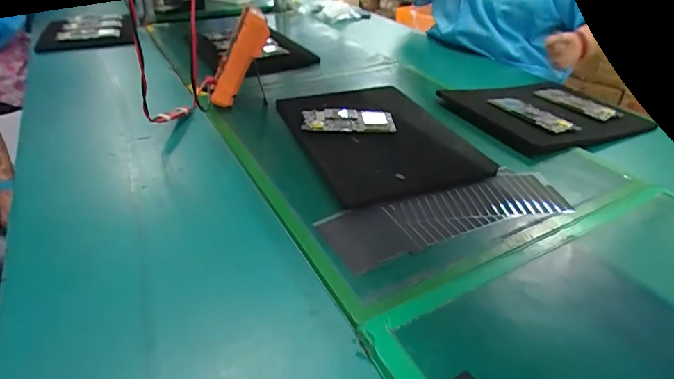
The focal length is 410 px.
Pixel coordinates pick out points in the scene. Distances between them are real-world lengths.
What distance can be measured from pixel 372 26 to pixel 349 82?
15.93 inches

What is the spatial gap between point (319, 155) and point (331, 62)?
37.4cm

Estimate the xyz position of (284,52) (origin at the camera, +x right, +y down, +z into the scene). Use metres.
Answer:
(-0.110, -0.287, 0.852)

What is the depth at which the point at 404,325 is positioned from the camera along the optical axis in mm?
380

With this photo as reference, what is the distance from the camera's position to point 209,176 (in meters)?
0.636

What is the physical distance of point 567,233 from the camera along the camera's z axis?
1.551ft

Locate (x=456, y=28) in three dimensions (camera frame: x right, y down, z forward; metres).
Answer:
(0.284, -0.383, 0.967)

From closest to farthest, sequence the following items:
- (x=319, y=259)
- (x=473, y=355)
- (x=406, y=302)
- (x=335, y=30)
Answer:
(x=473, y=355)
(x=406, y=302)
(x=319, y=259)
(x=335, y=30)

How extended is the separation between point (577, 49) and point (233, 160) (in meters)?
0.716

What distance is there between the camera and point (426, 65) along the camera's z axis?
104.6cm

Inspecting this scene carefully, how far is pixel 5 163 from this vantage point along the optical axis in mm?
804

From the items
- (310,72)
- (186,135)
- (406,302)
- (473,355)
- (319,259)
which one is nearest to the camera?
(473,355)

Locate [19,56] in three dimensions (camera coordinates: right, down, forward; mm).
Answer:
(-846, -354, 1085)

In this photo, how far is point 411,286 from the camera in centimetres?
41.4

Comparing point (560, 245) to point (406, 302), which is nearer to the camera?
point (406, 302)

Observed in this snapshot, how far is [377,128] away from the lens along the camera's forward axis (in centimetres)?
64.1

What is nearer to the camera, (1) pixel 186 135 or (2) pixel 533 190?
(2) pixel 533 190

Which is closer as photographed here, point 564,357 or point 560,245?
point 564,357

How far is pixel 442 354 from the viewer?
35.1cm

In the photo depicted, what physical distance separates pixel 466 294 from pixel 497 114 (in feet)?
1.299

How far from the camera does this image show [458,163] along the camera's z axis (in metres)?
0.580

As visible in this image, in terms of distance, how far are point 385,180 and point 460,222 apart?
4.32 inches

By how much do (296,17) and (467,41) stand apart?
1.465 ft
